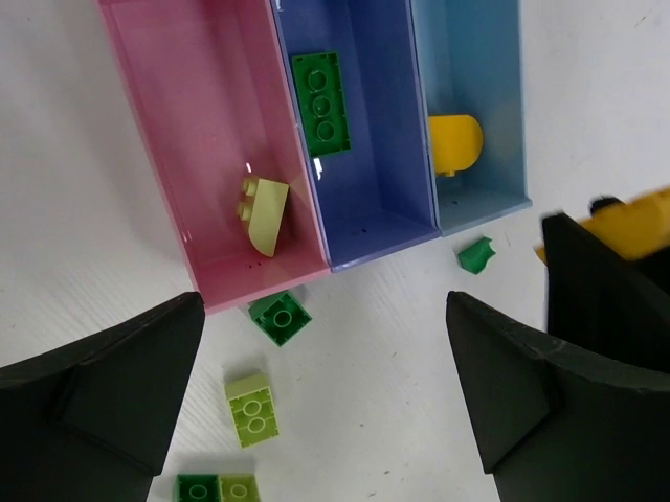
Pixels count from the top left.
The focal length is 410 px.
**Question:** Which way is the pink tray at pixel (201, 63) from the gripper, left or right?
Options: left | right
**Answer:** left

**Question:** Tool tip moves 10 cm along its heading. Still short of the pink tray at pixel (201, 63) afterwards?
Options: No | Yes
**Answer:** Yes

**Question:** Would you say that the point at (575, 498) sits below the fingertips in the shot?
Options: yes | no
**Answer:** yes

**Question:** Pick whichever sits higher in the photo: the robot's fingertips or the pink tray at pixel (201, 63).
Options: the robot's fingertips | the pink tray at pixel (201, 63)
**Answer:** the pink tray at pixel (201, 63)

